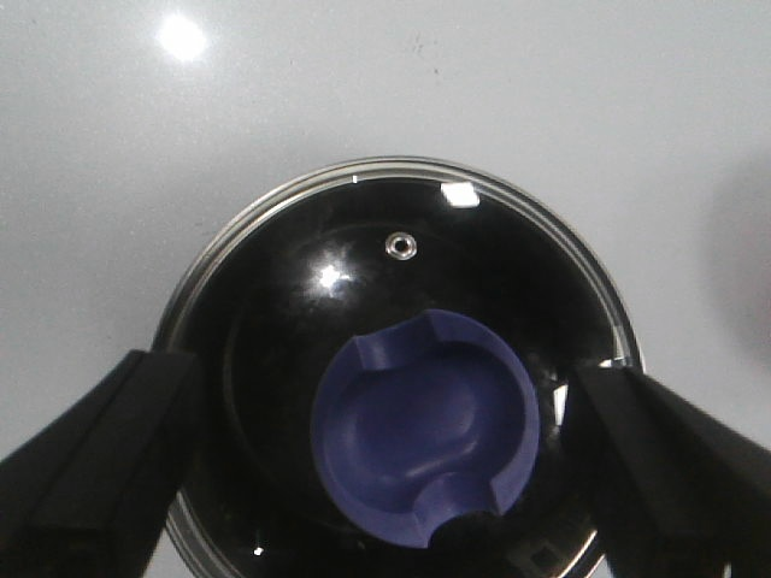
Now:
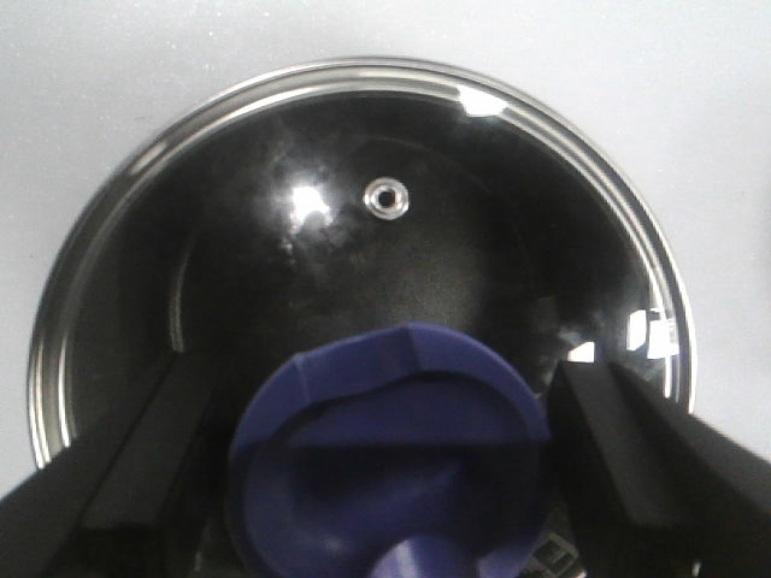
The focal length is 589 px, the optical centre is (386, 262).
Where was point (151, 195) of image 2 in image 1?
[231, 261]
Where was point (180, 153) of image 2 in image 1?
[253, 229]
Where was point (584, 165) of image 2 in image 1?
[539, 218]
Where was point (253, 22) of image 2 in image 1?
[283, 146]
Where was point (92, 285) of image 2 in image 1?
[189, 330]
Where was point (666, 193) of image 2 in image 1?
[617, 252]
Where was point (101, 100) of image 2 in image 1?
[168, 212]
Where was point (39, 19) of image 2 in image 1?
[120, 155]
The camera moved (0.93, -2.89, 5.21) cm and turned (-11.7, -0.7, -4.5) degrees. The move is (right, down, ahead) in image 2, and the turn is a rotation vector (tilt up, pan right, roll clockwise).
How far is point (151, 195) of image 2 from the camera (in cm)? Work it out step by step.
In image 1: (231, 261)
Lens distortion: small
Without the rotation = (231, 261) rotated by (11.7, 0.7, 4.5) degrees = (240, 127)
Disparity in x = 240 - 151 = 89 px
Pixels from centre = 240 - 386 = -146 px
Depth = (focal length * move right - pixels from centre * move ahead) / disparity = (589 * 0.93 - (-146) * 5.21) / 89 = (547.77 - (-760.66)) / 89 = 1308.43 / 89 = 14.7 cm
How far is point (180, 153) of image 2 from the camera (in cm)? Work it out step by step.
In image 1: (253, 229)
Lens distortion: small
Without the rotation = (253, 229) rotated by (11.7, 0.7, 4.5) degrees = (264, 95)
Disparity in x = 264 - 180 = 84 px
Pixels from centre = 264 - 386 = -122 px
Depth = (focal length * move right - pixels from centre * move ahead) / disparity = (589 * 0.93 - (-122) * 5.21) / 84 = (547.77 - (-635.62)) / 84 = 1183.39 / 84 = 14.1 cm
